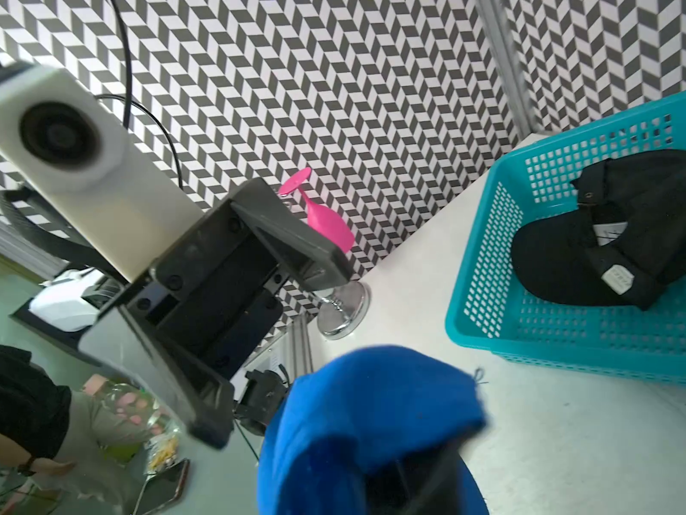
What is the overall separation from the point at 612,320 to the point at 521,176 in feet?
0.83

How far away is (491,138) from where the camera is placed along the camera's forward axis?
2.309 ft

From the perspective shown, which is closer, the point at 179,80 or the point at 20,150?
the point at 20,150

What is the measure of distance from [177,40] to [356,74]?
0.32 metres

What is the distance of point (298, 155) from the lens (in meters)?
0.61

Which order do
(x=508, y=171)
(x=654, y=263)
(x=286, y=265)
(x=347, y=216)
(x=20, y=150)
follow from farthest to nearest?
(x=347, y=216), (x=508, y=171), (x=654, y=263), (x=286, y=265), (x=20, y=150)

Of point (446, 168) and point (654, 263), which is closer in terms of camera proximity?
point (654, 263)

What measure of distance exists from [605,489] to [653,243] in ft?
0.79

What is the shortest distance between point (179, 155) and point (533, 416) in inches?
27.02

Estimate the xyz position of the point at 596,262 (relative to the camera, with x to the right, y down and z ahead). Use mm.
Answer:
(307, 6, 363)

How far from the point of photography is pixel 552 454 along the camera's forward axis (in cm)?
31.1

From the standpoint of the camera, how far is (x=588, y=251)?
1.227 feet

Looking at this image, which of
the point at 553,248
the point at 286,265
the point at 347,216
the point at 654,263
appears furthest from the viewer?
the point at 347,216

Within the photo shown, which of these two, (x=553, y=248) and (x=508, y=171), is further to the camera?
(x=508, y=171)

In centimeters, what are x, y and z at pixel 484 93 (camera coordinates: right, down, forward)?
(31.0, -33.5, 65.5)

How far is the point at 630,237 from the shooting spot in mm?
339

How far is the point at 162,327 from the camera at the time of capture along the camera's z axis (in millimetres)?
125

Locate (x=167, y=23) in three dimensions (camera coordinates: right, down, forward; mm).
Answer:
(-289, -356, 468)

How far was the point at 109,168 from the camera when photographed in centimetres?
11.4

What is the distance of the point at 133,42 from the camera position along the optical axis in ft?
1.53

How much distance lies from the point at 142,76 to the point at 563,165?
2.345 feet

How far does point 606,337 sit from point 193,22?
729 millimetres

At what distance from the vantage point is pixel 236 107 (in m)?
0.55
